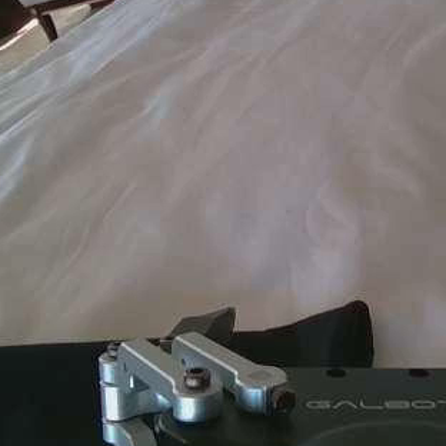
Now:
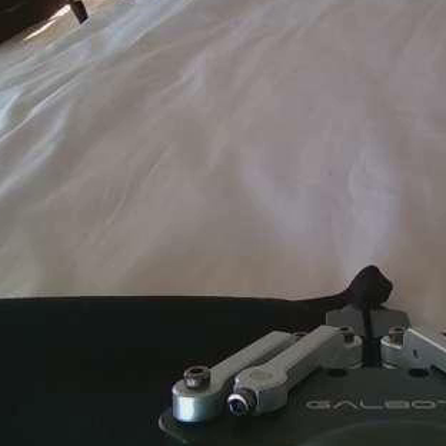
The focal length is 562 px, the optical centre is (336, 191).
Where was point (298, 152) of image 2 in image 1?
[258, 188]
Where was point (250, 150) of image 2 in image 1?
[212, 186]
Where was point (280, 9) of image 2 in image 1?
[244, 36]
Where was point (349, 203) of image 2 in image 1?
[307, 242]
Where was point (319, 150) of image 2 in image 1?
[279, 186]
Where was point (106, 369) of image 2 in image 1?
[65, 419]
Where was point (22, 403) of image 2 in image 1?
out of view
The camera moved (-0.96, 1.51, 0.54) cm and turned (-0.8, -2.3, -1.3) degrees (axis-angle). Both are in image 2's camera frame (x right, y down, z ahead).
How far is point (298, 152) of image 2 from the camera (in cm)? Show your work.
In image 1: (258, 188)
Lens distortion: small
Corrected for the turn = (258, 188) rotated by (0.8, 2.3, 1.3) degrees = (281, 179)
Parallax in y = 179 - 152 = 27 px
Pixels from centre = 179 - 191 = -12 px
Depth = (focal length * move down - pixels from centre * move ahead) / parallax = (562 * 1.51 - (-12) * 0.54) / 27 = (848.62 - (-6.48)) / 27 = 855.1 / 27 = 31.7 cm
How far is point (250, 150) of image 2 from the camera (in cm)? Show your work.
In image 1: (212, 186)
Lens distortion: small
Corrected for the turn = (212, 186) rotated by (0.8, 2.3, 1.3) degrees = (236, 176)
Parallax in y = 176 - 150 = 26 px
Pixels from centre = 176 - 191 = -15 px
Depth = (focal length * move down - pixels from centre * move ahead) / parallax = (562 * 1.51 - (-15) * 0.54) / 26 = (848.62 - (-8.1)) / 26 = 856.72 / 26 = 33.0 cm
